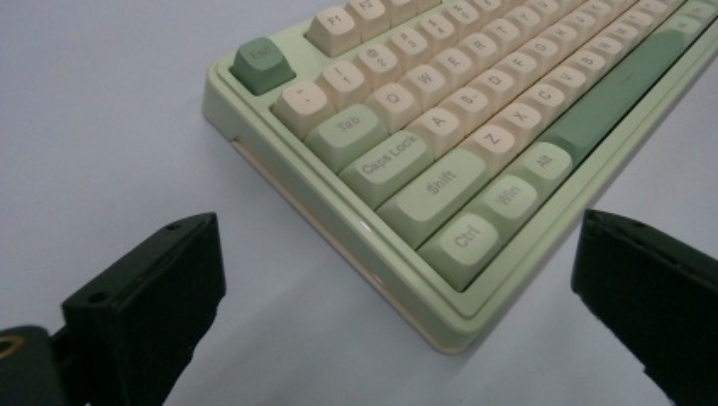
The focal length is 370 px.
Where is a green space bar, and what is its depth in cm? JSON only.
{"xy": [576, 131], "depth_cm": 14.3}
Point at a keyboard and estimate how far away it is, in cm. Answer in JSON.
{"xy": [439, 120], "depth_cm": 13.8}
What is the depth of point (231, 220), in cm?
14.4
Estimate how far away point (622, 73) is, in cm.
16.5
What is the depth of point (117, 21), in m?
0.21
